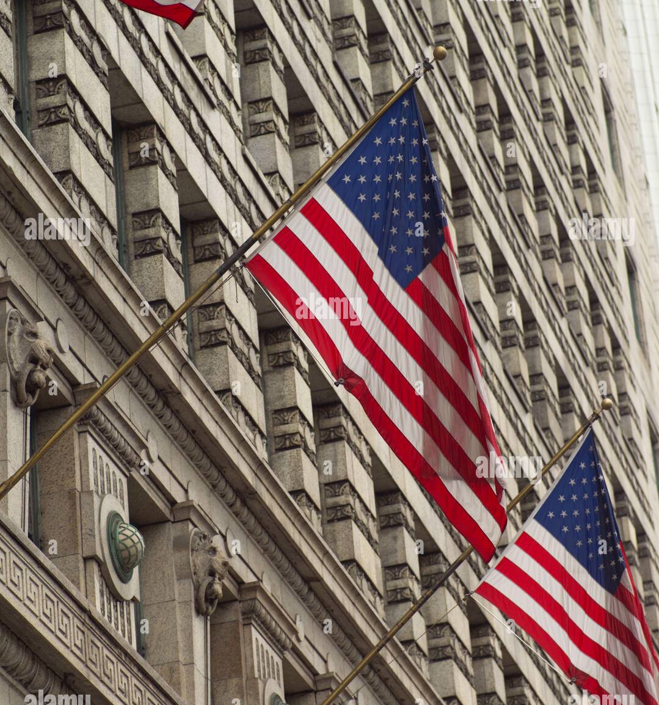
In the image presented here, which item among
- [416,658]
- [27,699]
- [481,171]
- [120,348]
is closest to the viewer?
[27,699]

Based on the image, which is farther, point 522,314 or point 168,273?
point 522,314

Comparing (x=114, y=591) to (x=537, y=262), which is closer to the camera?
(x=114, y=591)

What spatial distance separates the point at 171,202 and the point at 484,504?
7394 millimetres

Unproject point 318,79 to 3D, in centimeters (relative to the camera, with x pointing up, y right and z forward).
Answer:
(457, -18, 3334)

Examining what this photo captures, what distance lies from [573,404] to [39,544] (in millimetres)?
29015

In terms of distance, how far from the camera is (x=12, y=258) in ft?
67.9

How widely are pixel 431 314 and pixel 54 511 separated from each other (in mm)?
4532

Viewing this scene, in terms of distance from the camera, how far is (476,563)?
3650cm

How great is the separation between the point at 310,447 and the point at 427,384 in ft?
30.5

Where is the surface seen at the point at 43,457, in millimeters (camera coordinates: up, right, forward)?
(-1106, -3008, 20945)

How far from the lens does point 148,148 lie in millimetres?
25527

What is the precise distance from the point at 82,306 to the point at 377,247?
3778 mm

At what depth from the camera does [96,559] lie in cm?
2119

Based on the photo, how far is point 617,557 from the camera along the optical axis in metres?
25.4

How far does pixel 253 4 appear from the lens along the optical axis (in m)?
30.6

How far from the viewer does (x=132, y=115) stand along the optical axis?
83.6ft

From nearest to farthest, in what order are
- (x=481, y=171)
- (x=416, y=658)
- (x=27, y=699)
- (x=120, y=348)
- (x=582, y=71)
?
(x=27, y=699)
(x=120, y=348)
(x=416, y=658)
(x=481, y=171)
(x=582, y=71)

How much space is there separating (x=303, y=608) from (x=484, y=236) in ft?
56.6

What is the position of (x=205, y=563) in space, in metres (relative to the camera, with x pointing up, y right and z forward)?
(-2.52, -1.48, 23.86)

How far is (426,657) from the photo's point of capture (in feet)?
110

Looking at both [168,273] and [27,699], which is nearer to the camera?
[27,699]

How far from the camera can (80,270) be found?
2165cm
